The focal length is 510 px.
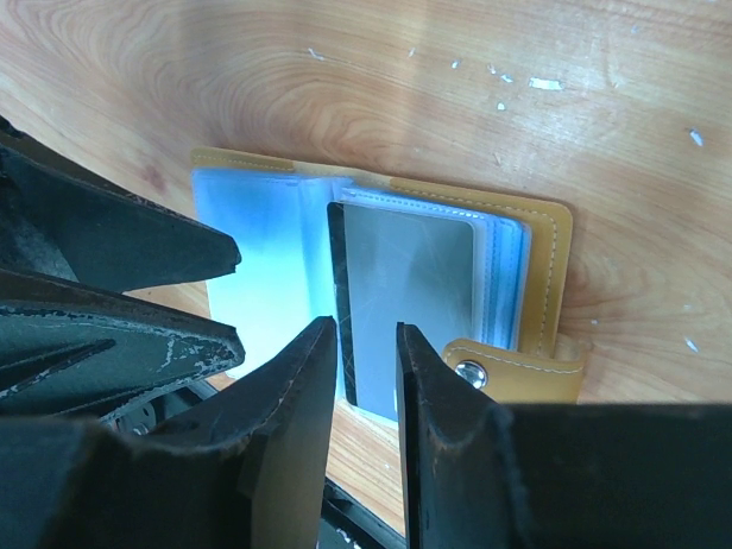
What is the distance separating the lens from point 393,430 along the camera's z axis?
0.714 ft

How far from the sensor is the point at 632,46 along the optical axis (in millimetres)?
115

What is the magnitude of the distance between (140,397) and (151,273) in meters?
0.06

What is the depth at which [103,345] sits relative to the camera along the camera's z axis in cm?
13.3

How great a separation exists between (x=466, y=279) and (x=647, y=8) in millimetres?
82

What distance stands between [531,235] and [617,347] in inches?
1.63

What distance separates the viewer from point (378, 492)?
0.793ft

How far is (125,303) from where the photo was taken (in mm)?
135

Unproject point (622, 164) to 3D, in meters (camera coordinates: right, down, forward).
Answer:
(0.065, -0.028, 0.126)

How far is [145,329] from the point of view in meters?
0.14

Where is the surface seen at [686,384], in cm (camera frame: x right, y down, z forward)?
(8.8, 3.0, 13.6)

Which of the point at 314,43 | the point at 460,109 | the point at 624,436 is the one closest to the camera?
the point at 624,436

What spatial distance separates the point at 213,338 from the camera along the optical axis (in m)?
0.15

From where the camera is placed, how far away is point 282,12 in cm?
17.2

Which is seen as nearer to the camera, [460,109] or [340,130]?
[460,109]

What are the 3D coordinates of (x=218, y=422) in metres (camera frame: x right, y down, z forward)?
(-0.022, 0.022, 0.076)

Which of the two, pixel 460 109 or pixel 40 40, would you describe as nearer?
pixel 460 109

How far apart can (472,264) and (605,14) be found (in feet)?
0.24

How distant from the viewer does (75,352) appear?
13.2cm

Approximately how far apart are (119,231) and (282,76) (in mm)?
78

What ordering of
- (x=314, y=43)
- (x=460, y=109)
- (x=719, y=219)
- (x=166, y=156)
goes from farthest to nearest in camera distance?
(x=166, y=156) > (x=314, y=43) > (x=460, y=109) > (x=719, y=219)

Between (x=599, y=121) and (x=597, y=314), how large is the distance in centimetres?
5.4
